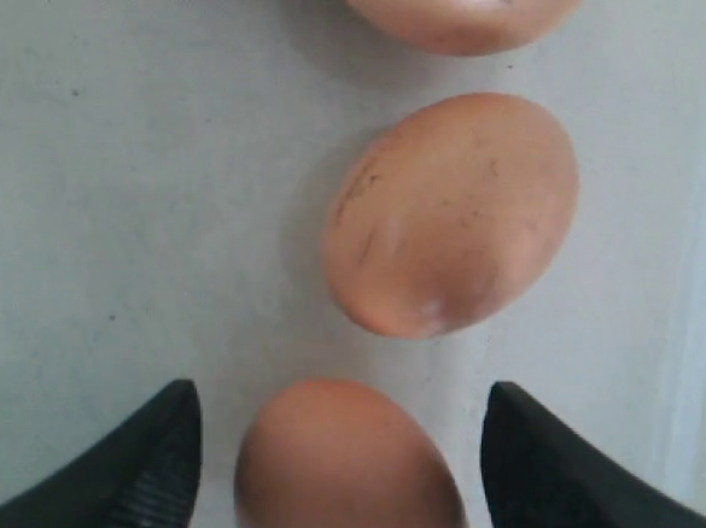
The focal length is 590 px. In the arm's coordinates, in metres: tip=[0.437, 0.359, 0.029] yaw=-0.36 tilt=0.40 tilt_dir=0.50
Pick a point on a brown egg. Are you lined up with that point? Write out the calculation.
Brown egg: at (345, 484)
Spot straight below the gripper: (346, 423)
Gap right in the picture ≈ -0.006 m
Gap up in the picture ≈ -0.004 m
Picture right, in the arm's axes = (cos(yaw), sin(yaw)) = (cos(-0.36), sin(-0.36)) = (0.936, -0.352)
Picture up, in the arm's axes = (-sin(yaw), cos(yaw)) = (0.352, 0.936)
Move = gap right · picture right + gap up · picture up = -0.006 · (0.936, -0.352) + (-0.004) · (0.352, 0.936) = (-0.007, -0.002) m
Target = tip + move = (0.437, 0.359) + (-0.007, -0.002) = (0.430, 0.357) m
Length of the move = √((-0.007)² + (-0.002)²) = 0.007 m
Lined up (within 0.02 m)? 0.007 < 0.02, so yes
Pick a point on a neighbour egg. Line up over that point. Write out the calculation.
Neighbour egg: at (454, 217)
Spot straight below the gripper: (346, 423)
Gap right in the picture ≈ 0.014 m
Gap up in the picture ≈ 0.042 m
Picture right, in the arm's axes = (cos(yaw), sin(yaw)) = (cos(-0.36), sin(-0.36)) = (0.936, -0.352)
Picture up, in the arm's axes = (-sin(yaw), cos(yaw)) = (0.352, 0.936)
Move = gap right · picture right + gap up · picture up = 0.014 · (0.936, -0.352) + 0.042 · (0.352, 0.936) = (0.028, 0.034) m
Target = tip + move = (0.437, 0.359) + (0.028, 0.034) = (0.465, 0.393) m
Length of the move = √(0.028² + 0.034²) = 0.044 m
Lined up before moving (within 0.02 m)? 0.044 ≥ 0.02, so no
